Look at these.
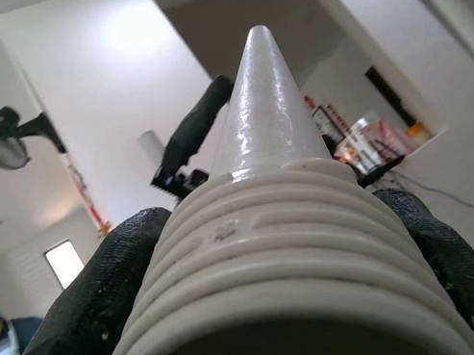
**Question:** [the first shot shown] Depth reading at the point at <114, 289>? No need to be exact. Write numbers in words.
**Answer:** six centimetres

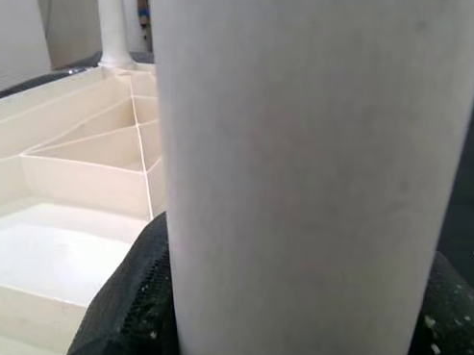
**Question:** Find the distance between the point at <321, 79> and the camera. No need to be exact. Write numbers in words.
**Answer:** five centimetres

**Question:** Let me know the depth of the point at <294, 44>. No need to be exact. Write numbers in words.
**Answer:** five centimetres

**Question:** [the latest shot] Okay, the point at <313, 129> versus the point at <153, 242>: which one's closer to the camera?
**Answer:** the point at <313, 129>

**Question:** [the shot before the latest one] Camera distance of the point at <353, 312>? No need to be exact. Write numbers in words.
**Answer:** five centimetres

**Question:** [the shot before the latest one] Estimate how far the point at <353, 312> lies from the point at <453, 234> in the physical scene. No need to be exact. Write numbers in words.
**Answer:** three centimetres

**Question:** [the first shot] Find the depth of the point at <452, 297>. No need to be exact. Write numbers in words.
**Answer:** six centimetres

